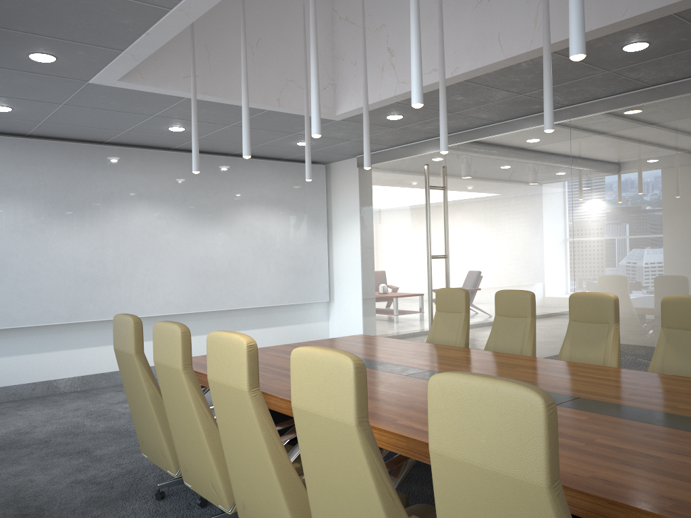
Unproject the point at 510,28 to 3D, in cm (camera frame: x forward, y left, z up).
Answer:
(527, -145, 203)

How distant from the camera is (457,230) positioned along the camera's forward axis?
339 inches

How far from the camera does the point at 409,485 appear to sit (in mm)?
4606

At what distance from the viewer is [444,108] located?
16.5ft

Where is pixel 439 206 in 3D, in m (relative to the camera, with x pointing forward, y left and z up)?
(8.87, -1.40, 0.79)

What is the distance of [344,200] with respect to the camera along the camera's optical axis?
10699 mm

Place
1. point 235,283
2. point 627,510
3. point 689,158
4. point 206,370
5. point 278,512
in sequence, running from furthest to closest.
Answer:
1. point 235,283
2. point 689,158
3. point 206,370
4. point 278,512
5. point 627,510

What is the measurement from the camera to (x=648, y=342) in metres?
6.54

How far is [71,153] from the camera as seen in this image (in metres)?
8.19

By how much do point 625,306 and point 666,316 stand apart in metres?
2.15

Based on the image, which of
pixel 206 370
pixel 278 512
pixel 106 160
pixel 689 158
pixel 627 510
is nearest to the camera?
pixel 627 510

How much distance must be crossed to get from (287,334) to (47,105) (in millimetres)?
5514

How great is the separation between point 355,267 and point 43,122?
17.5 ft

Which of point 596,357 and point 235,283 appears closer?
point 596,357

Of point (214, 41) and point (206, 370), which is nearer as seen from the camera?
point (206, 370)

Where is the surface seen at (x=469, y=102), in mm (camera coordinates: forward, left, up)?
(6843, -1416, 1794)

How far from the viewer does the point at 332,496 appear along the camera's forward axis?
2495 mm

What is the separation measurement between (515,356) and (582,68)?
284 cm

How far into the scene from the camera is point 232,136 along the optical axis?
8.38 metres

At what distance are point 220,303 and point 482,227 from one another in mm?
4256

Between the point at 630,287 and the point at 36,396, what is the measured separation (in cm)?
763

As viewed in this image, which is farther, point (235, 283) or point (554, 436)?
point (235, 283)

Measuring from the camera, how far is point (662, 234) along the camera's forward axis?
639cm
